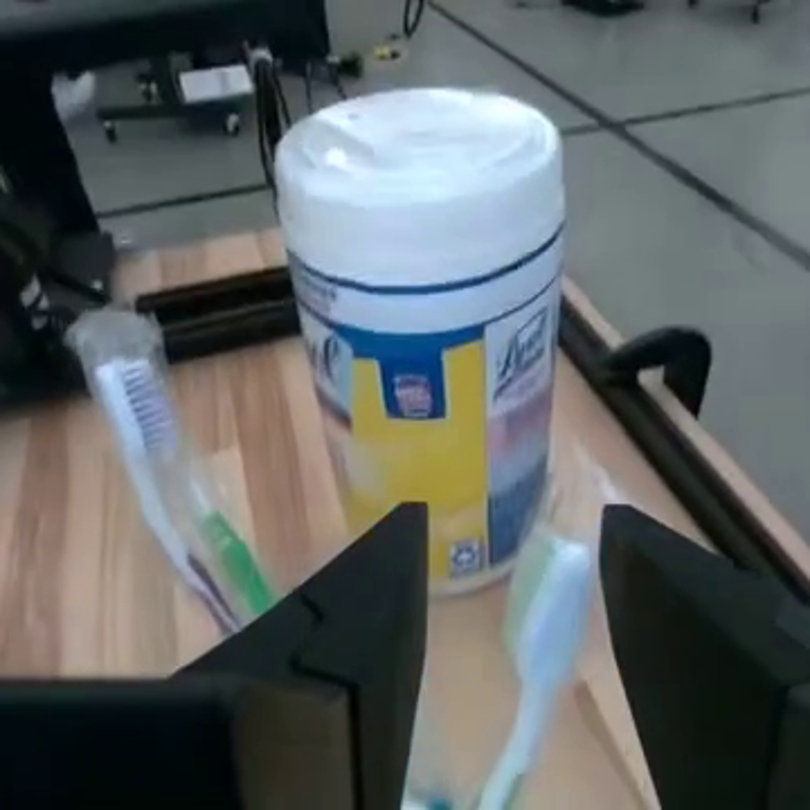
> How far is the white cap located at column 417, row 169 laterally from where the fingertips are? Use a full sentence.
To line the gripper up with the white cap located at column 417, row 169, it needs to move 2.0 cm left.
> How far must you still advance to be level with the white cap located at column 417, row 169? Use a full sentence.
In the gripper's forward direction, the gap from the tips to the white cap located at column 417, row 169 measures 15.9 cm.
